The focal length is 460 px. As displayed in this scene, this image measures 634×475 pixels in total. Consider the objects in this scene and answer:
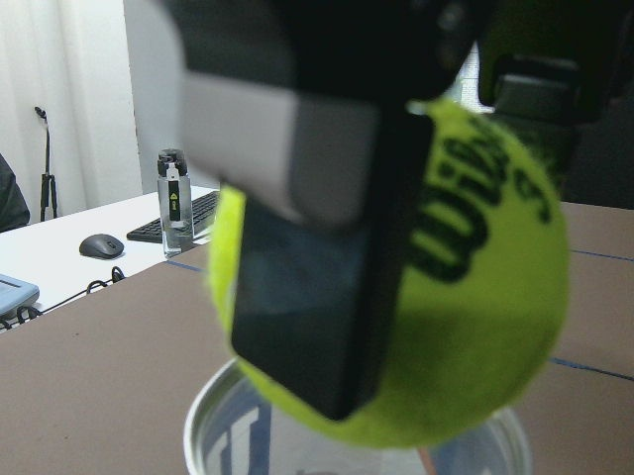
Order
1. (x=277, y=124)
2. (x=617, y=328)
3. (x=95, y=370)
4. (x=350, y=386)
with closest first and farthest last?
(x=277, y=124) < (x=350, y=386) < (x=95, y=370) < (x=617, y=328)

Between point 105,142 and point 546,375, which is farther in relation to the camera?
point 105,142

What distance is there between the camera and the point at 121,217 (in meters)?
1.332

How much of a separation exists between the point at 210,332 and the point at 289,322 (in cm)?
50.5

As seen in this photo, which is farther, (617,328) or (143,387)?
(617,328)

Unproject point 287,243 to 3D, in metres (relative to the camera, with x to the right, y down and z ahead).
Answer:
(-0.004, 0.000, 0.062)

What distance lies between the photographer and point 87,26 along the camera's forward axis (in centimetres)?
219.1

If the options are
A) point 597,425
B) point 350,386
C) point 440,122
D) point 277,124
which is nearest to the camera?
point 277,124

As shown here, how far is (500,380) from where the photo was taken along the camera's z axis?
10.5 cm

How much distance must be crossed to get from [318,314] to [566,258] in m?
0.078

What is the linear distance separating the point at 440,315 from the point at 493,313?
1.4 centimetres

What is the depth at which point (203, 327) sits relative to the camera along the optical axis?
0.558 m

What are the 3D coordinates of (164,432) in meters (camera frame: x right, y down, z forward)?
(-0.129, 0.164, 0.390)

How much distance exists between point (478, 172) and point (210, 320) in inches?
20.42

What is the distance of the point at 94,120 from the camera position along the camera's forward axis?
7.687ft

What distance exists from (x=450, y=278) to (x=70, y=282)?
95.7cm

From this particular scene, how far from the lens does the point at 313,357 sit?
0.217ft

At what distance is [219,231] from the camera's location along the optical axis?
0.102 metres

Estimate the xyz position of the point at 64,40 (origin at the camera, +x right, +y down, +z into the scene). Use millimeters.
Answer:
(-1244, -988, 2260)

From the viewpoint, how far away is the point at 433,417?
0.103m

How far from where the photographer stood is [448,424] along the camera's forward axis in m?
0.105

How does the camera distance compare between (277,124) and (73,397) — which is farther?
(73,397)

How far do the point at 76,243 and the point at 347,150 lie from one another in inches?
48.07
